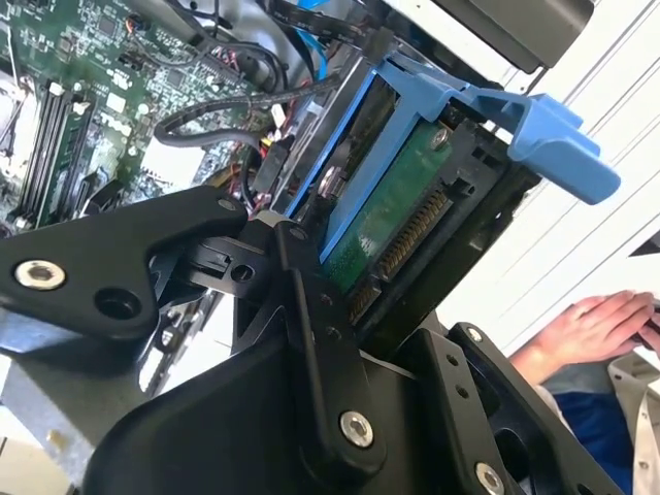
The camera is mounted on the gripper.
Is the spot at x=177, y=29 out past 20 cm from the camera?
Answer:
Yes
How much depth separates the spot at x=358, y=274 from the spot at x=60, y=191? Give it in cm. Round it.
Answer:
26
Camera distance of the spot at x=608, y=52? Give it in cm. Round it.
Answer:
33
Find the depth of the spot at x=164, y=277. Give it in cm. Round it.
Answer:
9
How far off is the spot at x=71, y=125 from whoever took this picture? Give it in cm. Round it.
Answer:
34
